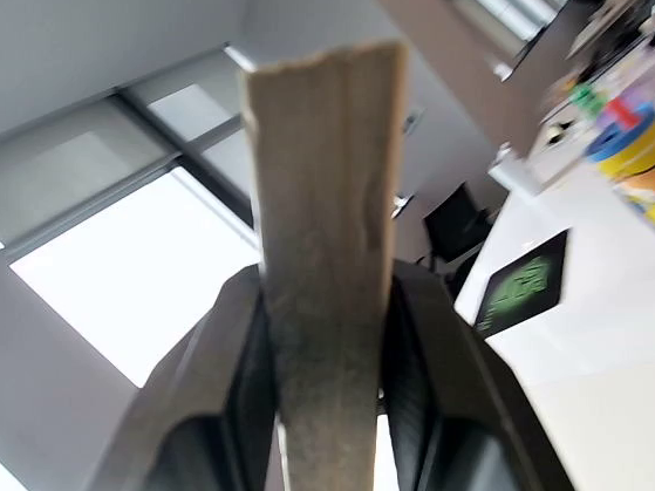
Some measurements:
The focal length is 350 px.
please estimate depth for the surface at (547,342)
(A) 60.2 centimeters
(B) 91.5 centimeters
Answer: (A) 60.2 centimeters
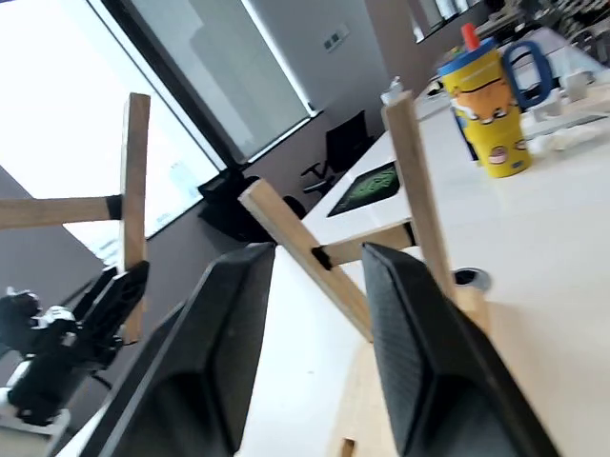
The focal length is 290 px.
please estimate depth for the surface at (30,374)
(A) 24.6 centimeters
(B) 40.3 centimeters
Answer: (A) 24.6 centimeters
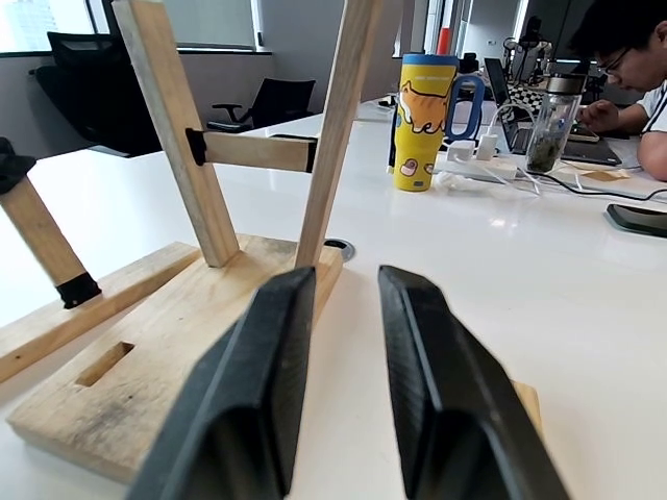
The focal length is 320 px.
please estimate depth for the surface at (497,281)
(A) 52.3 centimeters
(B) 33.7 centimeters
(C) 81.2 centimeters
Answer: (B) 33.7 centimeters
